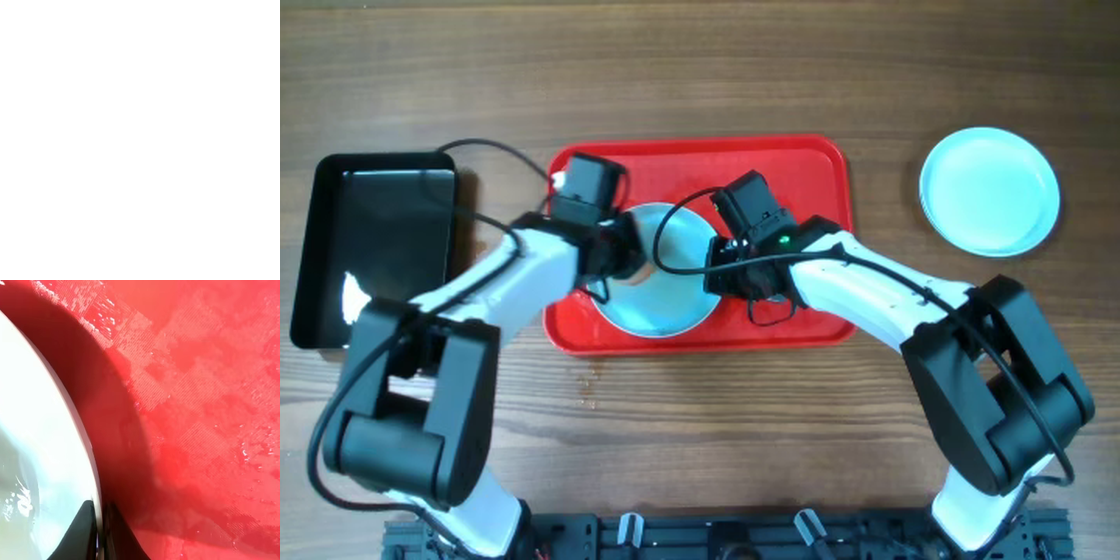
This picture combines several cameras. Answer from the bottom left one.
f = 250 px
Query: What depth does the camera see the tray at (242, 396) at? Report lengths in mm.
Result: It's roughly 81 millimeters from the lens.
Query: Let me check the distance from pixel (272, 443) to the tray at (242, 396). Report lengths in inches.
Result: Close to 0.7 inches.
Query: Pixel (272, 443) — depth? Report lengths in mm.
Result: The camera is 83 millimeters from pixel (272, 443).
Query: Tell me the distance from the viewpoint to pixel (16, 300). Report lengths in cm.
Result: Maybe 8.7 centimeters.
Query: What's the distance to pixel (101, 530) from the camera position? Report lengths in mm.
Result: I'd say 81 millimeters.
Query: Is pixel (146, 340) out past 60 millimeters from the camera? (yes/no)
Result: yes
